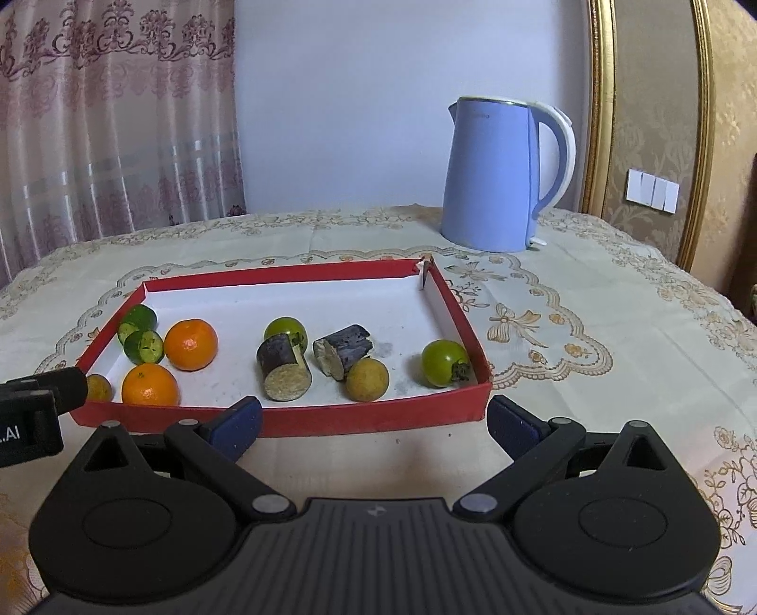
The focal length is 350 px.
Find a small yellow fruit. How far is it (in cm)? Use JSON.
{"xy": [366, 383], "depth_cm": 22.4}
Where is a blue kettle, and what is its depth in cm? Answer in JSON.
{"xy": [492, 204], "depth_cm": 46.9}
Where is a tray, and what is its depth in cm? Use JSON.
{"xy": [403, 302], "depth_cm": 35.2}
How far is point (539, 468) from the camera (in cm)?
6.6
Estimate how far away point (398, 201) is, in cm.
115.3
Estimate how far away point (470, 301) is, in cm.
36.1
